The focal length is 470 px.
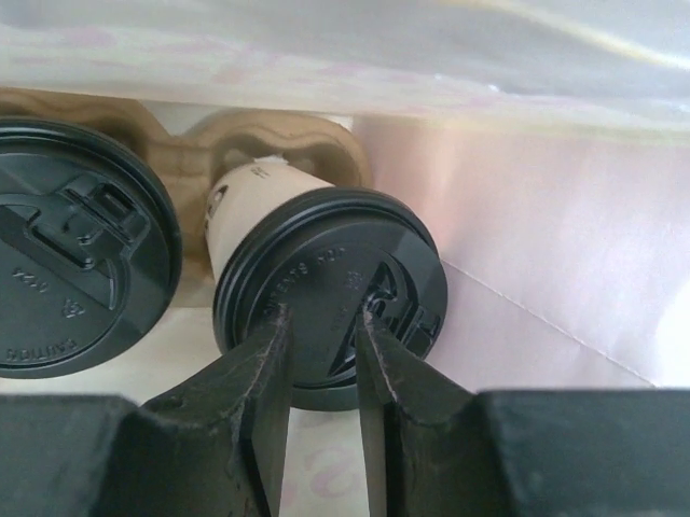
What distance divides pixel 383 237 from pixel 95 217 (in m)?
0.074

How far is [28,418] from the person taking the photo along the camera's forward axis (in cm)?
3.3

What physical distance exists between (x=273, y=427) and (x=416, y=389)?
0.124ft

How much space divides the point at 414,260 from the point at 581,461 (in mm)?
99

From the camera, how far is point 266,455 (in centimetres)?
9.3

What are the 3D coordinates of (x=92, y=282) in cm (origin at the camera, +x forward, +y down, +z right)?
(11.9, 0.6, -6.6)

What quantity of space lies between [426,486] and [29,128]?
0.113 m

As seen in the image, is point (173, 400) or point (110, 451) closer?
point (110, 451)

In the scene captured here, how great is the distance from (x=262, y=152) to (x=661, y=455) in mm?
168

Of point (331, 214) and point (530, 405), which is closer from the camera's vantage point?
point (530, 405)

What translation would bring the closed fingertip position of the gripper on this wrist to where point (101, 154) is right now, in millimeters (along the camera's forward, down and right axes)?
(-34, -46, -54)

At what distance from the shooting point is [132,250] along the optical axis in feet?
0.400

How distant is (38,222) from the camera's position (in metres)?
0.111

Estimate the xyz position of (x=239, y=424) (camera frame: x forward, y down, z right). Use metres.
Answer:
(0.068, 0.025, -0.016)

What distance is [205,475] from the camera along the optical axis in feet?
0.172

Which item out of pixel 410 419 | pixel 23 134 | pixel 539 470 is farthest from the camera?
pixel 23 134

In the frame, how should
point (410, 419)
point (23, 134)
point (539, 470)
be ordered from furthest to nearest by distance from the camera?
point (23, 134) → point (410, 419) → point (539, 470)

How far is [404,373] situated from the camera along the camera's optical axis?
0.093 m

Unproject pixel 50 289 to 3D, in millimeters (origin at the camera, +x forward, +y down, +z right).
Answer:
(116, 8, -75)

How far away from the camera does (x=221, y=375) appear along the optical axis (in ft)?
0.297

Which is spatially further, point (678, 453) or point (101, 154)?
point (101, 154)

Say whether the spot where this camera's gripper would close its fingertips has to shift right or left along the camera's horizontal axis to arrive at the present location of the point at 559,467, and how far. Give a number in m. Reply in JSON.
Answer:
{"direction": "right", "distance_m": 0.021}

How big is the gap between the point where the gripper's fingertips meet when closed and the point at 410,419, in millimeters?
86

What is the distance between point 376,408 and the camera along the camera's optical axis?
0.091m

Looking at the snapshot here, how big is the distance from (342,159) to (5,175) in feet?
0.397

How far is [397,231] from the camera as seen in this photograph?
0.124 m
